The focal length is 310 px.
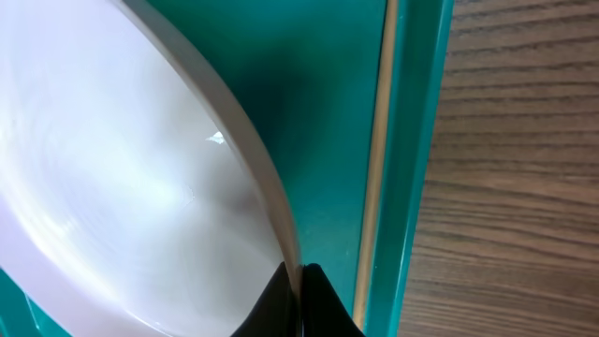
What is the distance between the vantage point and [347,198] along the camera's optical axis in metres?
0.18

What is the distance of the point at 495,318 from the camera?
0.19m

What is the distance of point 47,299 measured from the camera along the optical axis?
0.468 feet

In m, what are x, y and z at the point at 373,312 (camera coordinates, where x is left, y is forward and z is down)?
(-0.048, 0.195, 0.092)

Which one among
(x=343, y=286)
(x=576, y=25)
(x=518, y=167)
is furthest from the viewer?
(x=343, y=286)

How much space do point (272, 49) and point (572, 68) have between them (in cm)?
14.2

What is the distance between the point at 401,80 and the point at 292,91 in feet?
0.18

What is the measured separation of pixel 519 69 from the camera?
143 mm

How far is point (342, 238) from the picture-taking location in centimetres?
18.7

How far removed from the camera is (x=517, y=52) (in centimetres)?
14.1

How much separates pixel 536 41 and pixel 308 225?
0.15m

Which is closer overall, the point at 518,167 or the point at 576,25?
the point at 576,25

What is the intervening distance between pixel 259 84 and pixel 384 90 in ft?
0.21

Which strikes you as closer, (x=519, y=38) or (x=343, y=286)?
(x=519, y=38)

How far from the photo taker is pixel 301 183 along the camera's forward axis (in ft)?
0.59

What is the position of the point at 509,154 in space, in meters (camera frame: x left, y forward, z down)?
(-0.109, 0.156, -0.008)

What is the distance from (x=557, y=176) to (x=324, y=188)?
121mm

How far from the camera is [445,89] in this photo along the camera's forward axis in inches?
5.95

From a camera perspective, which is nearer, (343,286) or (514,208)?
(514,208)

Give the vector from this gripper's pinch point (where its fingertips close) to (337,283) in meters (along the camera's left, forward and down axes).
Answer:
(-0.025, 0.103, 0.040)

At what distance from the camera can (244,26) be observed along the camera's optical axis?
156 mm

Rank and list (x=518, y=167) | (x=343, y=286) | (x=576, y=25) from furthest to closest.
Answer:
(x=343, y=286) > (x=518, y=167) > (x=576, y=25)

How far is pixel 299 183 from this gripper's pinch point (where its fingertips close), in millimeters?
88

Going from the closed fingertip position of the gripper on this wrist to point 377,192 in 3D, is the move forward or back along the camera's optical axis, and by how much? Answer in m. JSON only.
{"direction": "forward", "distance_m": 0.076}

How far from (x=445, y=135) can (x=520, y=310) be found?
0.12m

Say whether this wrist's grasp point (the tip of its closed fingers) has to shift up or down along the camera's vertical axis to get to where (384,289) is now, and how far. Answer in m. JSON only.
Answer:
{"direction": "down", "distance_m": 0.040}

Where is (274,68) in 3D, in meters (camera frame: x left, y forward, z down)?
(0.013, 0.160, -0.053)
